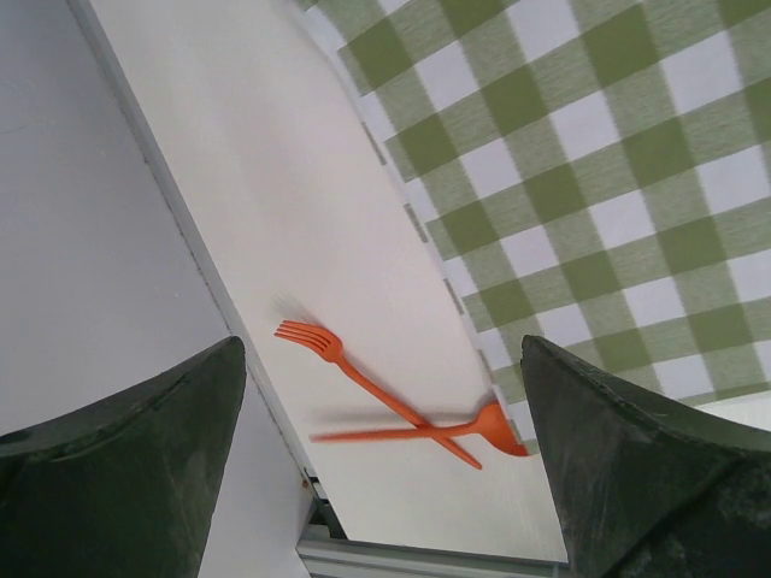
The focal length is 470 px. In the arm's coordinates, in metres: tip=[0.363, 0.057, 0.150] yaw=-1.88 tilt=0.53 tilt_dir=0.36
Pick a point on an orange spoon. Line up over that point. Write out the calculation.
Orange spoon: pixel (490, 424)
Going straight down, the gripper lands at: (466, 221)
Gap right in the picture ~ 0.026 m
Gap up in the picture ~ -0.144 m
Picture right, in the arm's axes = (cos(yaw), sin(yaw)) = (cos(-1.88), sin(-1.88)) = (-0.304, -0.953)
Picture up, in the arm's axes = (-sin(yaw), cos(yaw)) = (0.953, -0.304)
Move = gap right * picture right + gap up * picture up = 0.026 * (-0.304, -0.953) + (-0.144) * (0.953, -0.304) = (-0.145, 0.019) m
Goal = tip + move = (0.363, 0.057) + (-0.145, 0.019) = (0.218, 0.076) m
Distance to move = sqrt((-0.145)**2 + 0.019**2) = 0.146 m
Lined up to begin with (within 0.02 m)? 0.146 >= 0.02, so no
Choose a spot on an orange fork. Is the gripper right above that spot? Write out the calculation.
Orange fork: pixel (322, 342)
Going straight down, the gripper lands at: (466, 221)
Gap right in the picture ~ -0.096 m
Gap up in the picture ~ -0.099 m
Picture right, in the arm's axes = (cos(yaw), sin(yaw)) = (cos(-1.88), sin(-1.88)) = (-0.304, -0.953)
Picture up, in the arm's axes = (-sin(yaw), cos(yaw)) = (0.953, -0.304)
Move = gap right * picture right + gap up * picture up = -0.096 * (-0.304, -0.953) + (-0.099) * (0.953, -0.304) = (-0.065, 0.122) m
Goal = tip + move = (0.363, 0.057) + (-0.065, 0.122) = (0.298, 0.179) m
Distance to move = sqrt((-0.065)**2 + 0.122**2) = 0.138 m
Lined up (within 0.02 m)? 0.138 >= 0.02, so no
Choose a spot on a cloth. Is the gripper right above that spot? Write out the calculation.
Cloth: pixel (574, 147)
Going straight down, the gripper lands at: (466, 221)
Gap right in the picture ~ 0.050 m
Gap up in the picture ~ 0.042 m
Picture right, in the arm's axes = (cos(yaw), sin(yaw)) = (cos(-1.88), sin(-1.88)) = (-0.304, -0.953)
Picture up, in the arm's axes = (-sin(yaw), cos(yaw)) = (0.953, -0.304)
Move = gap right * picture right + gap up * picture up = 0.050 * (-0.304, -0.953) + 0.042 * (0.953, -0.304) = (0.025, -0.060) m
Goal = tip + move = (0.363, 0.057) + (0.025, -0.060) = (0.388, -0.003) m
Distance to move = sqrt(0.025**2 + (-0.060)**2) = 0.065 m
Lined up (within 0.02 m)? 0.065 >= 0.02, so no
